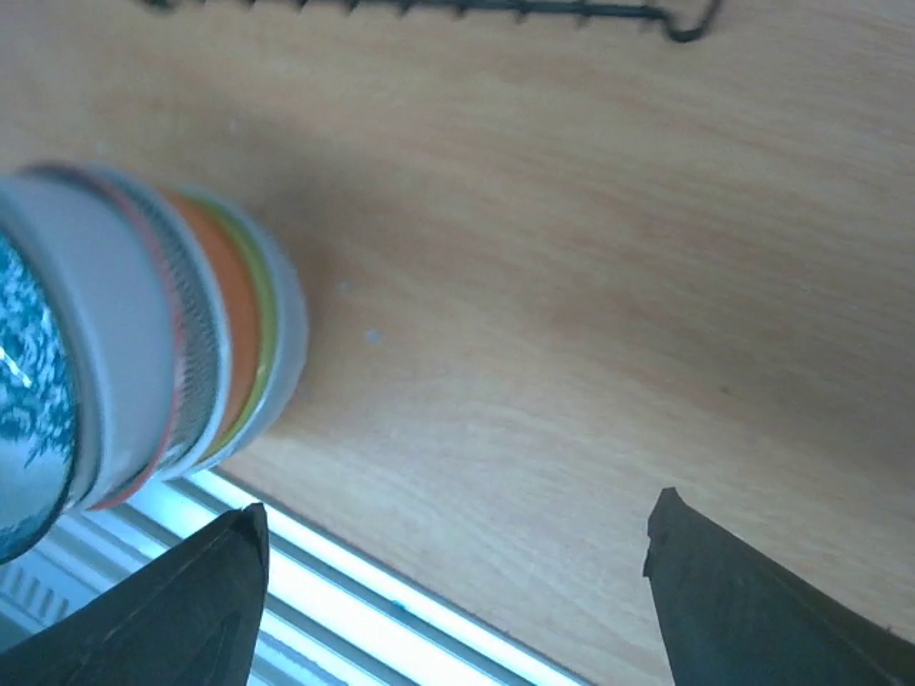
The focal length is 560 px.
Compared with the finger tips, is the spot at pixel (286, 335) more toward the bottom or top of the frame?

Top

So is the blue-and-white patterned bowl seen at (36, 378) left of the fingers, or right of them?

Left

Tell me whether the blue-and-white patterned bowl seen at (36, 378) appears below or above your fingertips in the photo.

Above

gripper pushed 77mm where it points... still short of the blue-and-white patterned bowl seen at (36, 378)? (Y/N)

N

